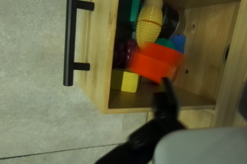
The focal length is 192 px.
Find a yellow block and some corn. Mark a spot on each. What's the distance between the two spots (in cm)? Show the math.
Yellow block: pixel (125, 80), depth ~ 28.0 cm
Corn: pixel (149, 24), depth ~ 28.0 cm
Gap in the image plane ~ 9.1 cm
Depth gap = 28.0 - 28.0 = 0.0 cm
Total distance = sqrt(gap in the image plane**2 + depth gap**2) = sqrt(9.1**2 + 0.0**2) = 9.1 cm
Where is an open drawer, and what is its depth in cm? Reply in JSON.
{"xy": [98, 54], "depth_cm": 21.7}
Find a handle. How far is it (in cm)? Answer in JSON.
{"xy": [70, 40], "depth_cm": 23.3}
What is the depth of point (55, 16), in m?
0.290
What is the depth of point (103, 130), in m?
0.374
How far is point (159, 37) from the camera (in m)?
0.315
